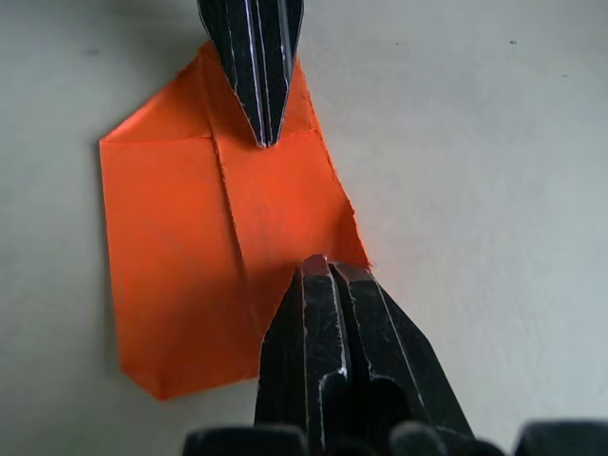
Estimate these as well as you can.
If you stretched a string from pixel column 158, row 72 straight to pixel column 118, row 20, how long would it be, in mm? 29 millimetres
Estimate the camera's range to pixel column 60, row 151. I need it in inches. 4.4 inches
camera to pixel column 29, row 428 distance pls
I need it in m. 0.082 metres
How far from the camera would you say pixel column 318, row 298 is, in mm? 72 millimetres
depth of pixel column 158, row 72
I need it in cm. 13.0 centimetres
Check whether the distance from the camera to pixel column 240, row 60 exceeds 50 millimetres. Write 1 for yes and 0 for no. 1
